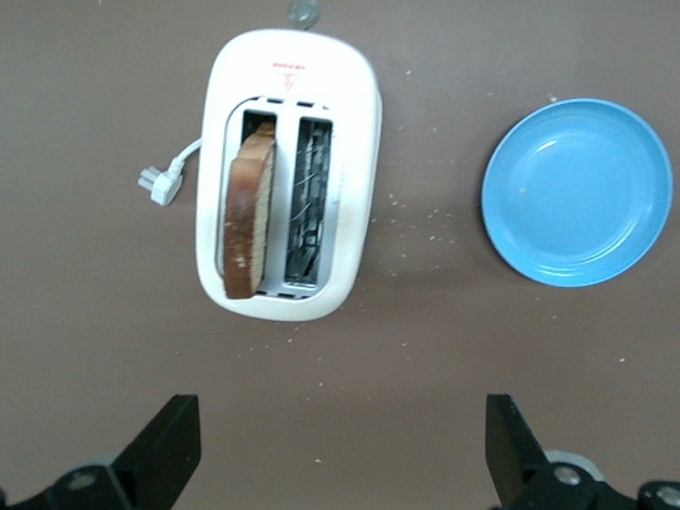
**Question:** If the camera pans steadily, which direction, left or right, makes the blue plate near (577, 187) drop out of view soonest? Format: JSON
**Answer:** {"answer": "left"}

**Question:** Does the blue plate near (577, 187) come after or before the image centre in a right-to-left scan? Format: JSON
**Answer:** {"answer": "before"}

